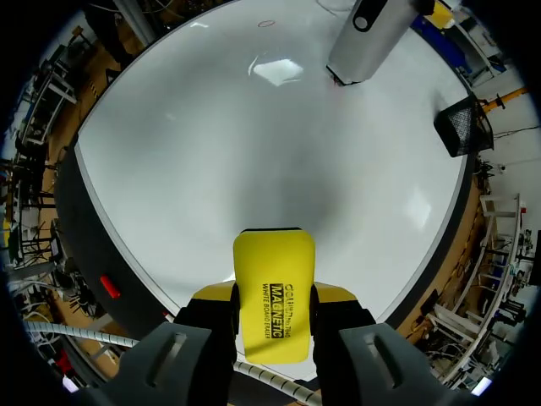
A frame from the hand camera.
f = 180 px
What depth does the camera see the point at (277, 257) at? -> 3.7 inches
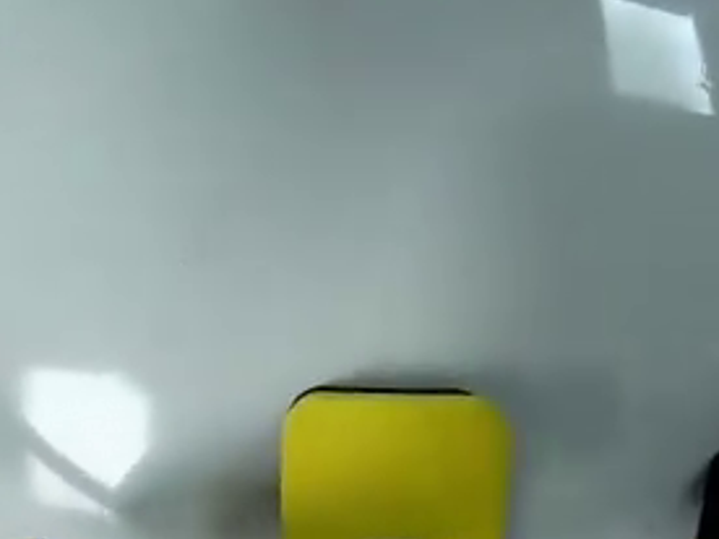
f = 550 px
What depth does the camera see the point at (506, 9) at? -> 6.1 inches
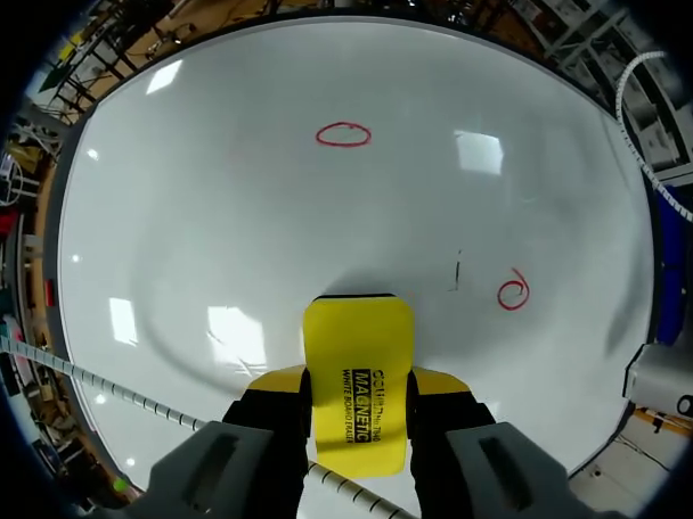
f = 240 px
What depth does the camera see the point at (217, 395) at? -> 5.1 inches
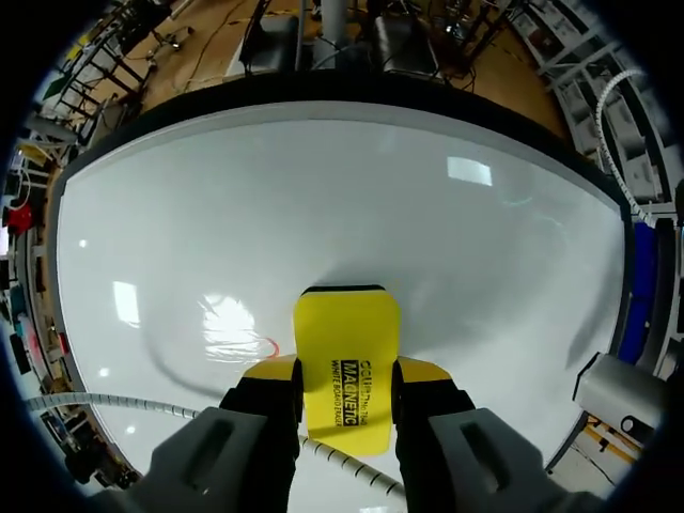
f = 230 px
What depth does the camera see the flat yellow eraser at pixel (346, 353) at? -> 3.6 inches
